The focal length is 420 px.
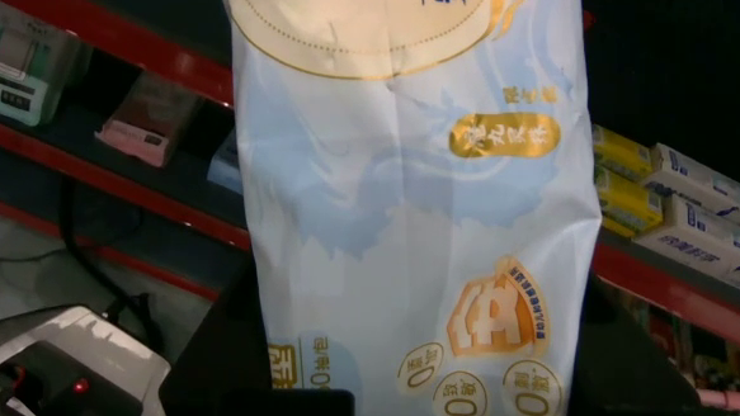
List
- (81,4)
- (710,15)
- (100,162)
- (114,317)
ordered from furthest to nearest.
(114,317)
(100,162)
(710,15)
(81,4)

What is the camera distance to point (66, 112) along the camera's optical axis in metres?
0.747

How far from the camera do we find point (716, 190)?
482 millimetres

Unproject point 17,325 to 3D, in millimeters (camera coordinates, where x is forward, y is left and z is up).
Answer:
(877, 753, -251)

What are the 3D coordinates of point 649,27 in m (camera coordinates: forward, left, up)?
(0.557, -0.378, 0.245)

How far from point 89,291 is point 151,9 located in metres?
0.964

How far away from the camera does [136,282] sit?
1.118 m

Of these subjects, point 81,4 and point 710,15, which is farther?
point 710,15

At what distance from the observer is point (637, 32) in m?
0.563

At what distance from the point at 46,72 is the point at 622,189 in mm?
885

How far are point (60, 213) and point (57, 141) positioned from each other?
398mm

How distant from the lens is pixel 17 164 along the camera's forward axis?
105.1 cm

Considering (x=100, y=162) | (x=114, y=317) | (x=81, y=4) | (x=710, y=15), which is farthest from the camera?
(x=114, y=317)

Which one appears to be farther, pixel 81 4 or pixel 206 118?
pixel 206 118

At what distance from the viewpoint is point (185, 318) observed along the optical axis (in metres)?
1.113

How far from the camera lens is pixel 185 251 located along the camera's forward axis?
3.596 feet

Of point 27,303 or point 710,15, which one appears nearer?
point 710,15

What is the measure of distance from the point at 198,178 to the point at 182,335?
53.7cm

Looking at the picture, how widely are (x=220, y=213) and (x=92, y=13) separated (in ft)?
1.382

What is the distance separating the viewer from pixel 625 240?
0.479 metres

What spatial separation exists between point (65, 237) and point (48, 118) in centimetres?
43.8

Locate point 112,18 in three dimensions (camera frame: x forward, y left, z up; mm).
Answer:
(395, 247, 182)

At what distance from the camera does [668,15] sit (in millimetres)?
543
